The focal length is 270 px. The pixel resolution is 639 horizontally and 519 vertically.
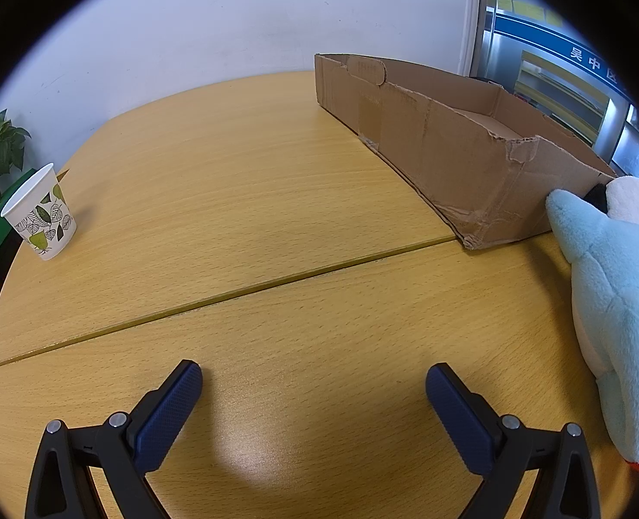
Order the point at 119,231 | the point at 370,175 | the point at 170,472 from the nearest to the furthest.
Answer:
the point at 170,472, the point at 119,231, the point at 370,175

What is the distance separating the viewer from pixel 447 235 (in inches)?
7.04

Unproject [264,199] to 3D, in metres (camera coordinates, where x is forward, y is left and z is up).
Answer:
(0.197, 0.041, 0.046)

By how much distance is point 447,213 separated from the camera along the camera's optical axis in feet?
0.589

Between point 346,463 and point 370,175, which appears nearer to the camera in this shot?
point 346,463

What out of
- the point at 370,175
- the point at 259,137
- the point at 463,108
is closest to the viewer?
the point at 370,175

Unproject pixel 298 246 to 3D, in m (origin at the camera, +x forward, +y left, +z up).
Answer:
(0.167, 0.013, 0.008)

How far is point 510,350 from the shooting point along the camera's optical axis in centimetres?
12.0

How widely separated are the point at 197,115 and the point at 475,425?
0.477 m

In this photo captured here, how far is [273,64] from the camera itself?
627mm

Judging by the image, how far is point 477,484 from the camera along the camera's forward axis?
0.241 ft

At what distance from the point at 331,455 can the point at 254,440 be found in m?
0.035

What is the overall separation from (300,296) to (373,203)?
9.7cm

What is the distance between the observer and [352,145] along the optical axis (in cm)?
26.7

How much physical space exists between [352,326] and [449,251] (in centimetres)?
9.2

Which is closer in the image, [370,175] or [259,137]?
[370,175]

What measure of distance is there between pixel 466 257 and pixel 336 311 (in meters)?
0.103

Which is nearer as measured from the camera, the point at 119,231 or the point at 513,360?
the point at 513,360

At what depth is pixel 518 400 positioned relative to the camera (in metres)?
0.100

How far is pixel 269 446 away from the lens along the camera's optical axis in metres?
0.093

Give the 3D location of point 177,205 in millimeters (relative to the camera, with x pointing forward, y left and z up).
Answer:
(193, 115, 47)

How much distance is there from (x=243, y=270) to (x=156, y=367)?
0.248ft

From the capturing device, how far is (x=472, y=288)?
0.150 metres
